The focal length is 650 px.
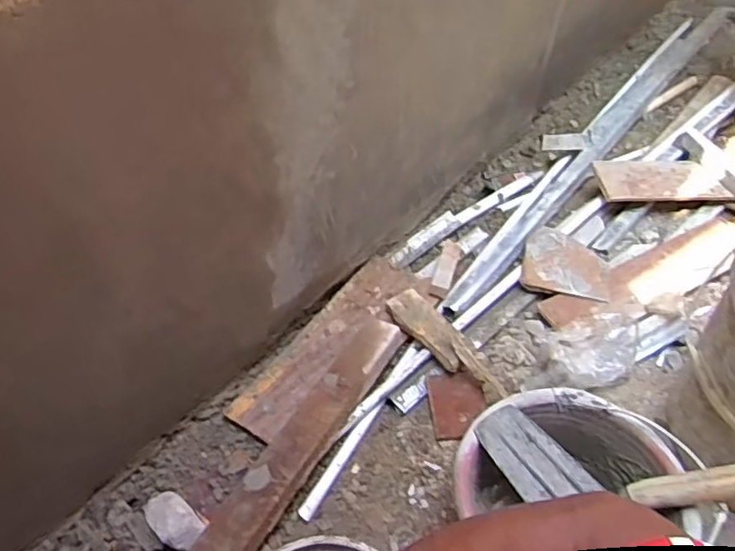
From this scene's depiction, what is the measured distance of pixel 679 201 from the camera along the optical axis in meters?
1.196

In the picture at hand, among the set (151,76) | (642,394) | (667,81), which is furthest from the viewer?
(667,81)

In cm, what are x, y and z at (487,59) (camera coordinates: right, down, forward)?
(18.9, -34.2, 104.3)

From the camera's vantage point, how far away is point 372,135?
892mm

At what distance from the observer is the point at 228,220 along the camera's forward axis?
0.731 meters

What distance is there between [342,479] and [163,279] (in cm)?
36.8

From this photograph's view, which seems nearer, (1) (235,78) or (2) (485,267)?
(1) (235,78)

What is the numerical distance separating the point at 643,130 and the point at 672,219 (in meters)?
0.250

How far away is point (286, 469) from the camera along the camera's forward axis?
811 mm

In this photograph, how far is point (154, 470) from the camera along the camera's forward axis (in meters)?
0.849

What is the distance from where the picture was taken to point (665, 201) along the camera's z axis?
3.907ft

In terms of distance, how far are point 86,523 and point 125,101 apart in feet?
1.762

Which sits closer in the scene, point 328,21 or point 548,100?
point 328,21

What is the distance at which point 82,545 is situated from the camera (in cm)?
77.0

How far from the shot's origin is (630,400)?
0.964m

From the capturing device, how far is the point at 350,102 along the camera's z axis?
2.621ft

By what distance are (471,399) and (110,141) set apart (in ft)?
1.987

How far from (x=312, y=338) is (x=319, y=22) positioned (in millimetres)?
479

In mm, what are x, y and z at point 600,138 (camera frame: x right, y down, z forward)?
(456, -268, 1301)

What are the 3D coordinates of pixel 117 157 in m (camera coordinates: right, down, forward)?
(-0.218, -0.103, 0.558)

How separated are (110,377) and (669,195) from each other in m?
0.987

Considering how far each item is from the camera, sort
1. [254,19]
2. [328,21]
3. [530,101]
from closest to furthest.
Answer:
1. [254,19]
2. [328,21]
3. [530,101]
